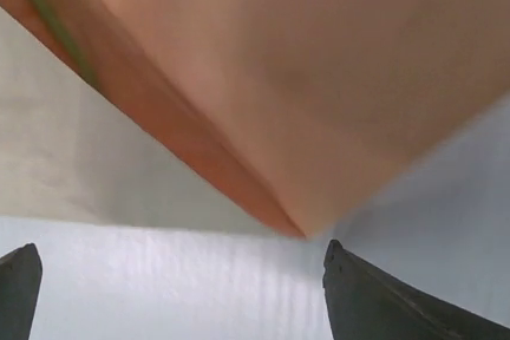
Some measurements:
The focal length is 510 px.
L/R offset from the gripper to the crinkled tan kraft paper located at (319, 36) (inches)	right: 1.5
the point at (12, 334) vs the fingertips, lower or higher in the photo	lower
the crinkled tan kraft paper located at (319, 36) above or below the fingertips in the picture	above
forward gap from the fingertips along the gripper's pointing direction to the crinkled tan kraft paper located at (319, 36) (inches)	1.6
